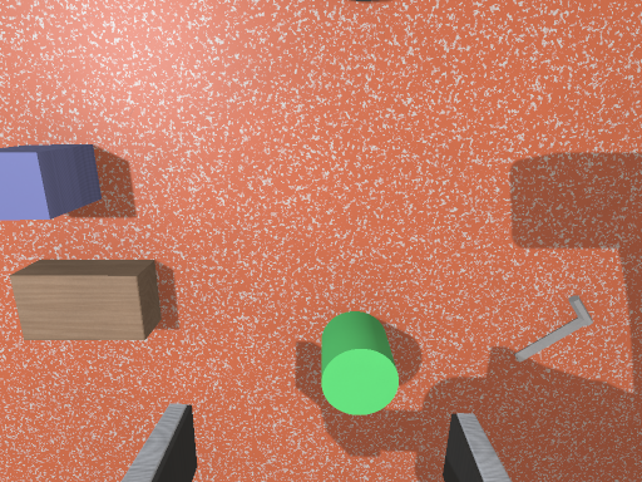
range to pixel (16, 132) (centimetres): 17.5
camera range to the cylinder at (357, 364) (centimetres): 17.0
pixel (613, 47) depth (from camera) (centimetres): 16.6
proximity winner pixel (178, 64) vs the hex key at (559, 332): pixel (178, 64)
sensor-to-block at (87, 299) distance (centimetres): 17.5
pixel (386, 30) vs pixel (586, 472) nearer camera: pixel (386, 30)
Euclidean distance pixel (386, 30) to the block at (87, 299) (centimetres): 16.2
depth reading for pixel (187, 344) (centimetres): 20.4
